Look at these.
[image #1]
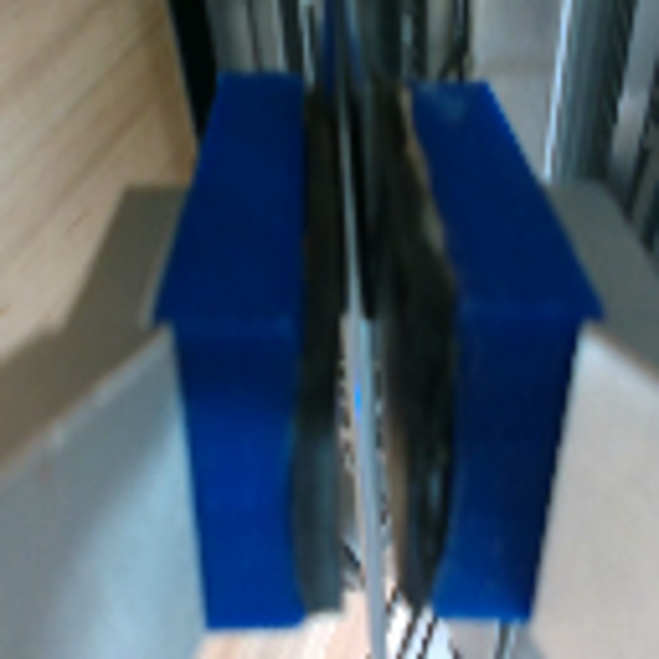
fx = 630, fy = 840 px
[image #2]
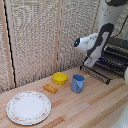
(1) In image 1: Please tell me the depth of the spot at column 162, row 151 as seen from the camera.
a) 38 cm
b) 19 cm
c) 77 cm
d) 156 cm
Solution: b)
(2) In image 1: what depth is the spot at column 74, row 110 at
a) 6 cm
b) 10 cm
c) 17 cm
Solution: c)
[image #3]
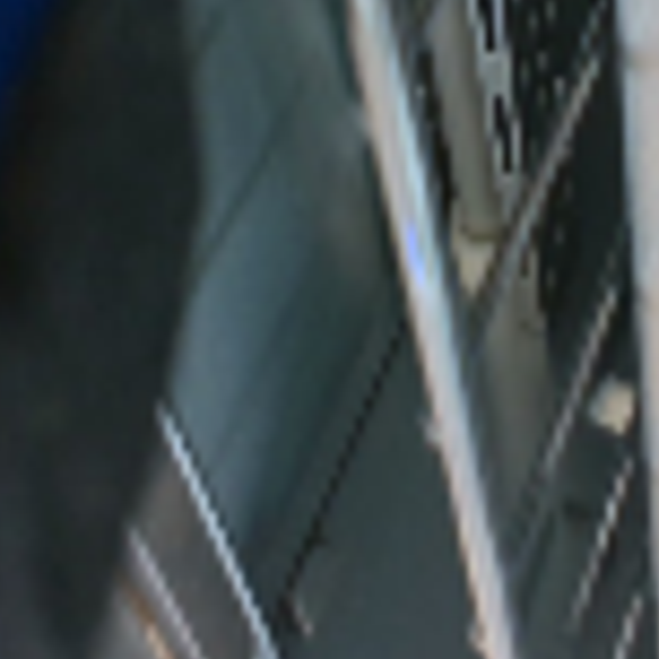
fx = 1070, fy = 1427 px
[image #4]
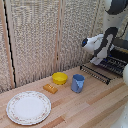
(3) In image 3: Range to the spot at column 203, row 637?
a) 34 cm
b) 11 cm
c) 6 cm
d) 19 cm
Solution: d)
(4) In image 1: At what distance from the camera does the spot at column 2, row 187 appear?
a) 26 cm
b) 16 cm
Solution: b)
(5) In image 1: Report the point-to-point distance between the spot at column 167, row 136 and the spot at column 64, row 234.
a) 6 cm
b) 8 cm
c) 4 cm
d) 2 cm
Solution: c)
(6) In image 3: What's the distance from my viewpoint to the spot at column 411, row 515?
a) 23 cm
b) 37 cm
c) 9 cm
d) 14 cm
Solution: a)
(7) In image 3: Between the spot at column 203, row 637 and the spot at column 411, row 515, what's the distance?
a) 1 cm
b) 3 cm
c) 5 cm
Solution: c)
